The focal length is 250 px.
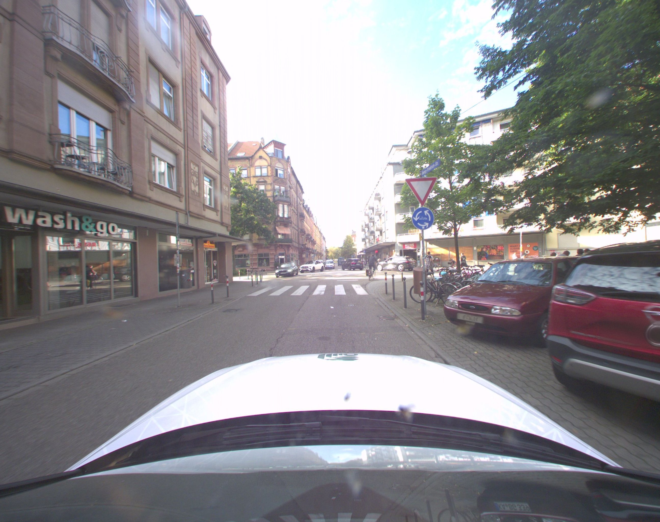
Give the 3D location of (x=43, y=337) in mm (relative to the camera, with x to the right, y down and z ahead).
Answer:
(-6138, 1628, 5201)

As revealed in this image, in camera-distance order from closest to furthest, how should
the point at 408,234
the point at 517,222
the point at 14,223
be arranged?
1. the point at 14,223
2. the point at 517,222
3. the point at 408,234

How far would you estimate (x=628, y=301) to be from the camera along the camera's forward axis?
6.58 feet

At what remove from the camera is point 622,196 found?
6379 millimetres

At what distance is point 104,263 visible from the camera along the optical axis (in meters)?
9.54

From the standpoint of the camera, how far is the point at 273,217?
116ft

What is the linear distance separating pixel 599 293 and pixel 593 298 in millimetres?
71

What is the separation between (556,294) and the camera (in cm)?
256

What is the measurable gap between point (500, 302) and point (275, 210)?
129 ft

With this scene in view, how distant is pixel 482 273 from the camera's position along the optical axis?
5.65 metres

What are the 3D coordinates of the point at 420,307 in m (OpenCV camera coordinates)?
(2.48, 1.37, 7.15)

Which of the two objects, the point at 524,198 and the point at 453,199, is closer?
the point at 524,198

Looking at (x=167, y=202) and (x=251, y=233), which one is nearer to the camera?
(x=167, y=202)

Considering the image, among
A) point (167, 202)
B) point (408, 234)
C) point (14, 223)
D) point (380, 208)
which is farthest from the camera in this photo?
point (380, 208)

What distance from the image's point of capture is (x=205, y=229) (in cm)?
1529

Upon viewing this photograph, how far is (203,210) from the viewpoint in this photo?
15154 millimetres

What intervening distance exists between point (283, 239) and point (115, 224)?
32189 mm

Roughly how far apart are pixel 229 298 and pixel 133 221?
4341 millimetres

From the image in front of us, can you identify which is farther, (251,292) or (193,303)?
(251,292)

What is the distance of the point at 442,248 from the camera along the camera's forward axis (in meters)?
31.2

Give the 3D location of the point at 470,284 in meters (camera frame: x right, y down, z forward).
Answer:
(2.93, 0.53, 5.34)

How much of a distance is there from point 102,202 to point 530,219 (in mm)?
14922

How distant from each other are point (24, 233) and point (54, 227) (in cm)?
96
